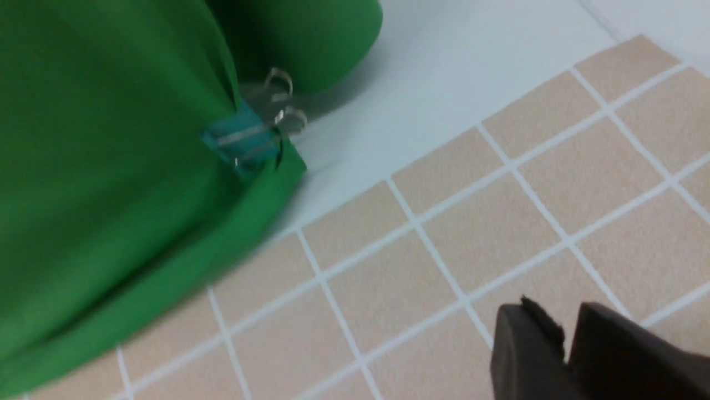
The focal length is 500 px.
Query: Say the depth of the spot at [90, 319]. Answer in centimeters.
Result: 23.5 cm
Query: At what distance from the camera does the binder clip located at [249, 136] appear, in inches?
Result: 8.4 in
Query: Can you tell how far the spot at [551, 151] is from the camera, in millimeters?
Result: 214 mm
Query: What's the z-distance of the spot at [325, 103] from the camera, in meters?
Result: 0.256 m
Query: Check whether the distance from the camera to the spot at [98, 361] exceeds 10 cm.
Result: Yes
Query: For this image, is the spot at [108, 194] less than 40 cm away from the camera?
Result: Yes
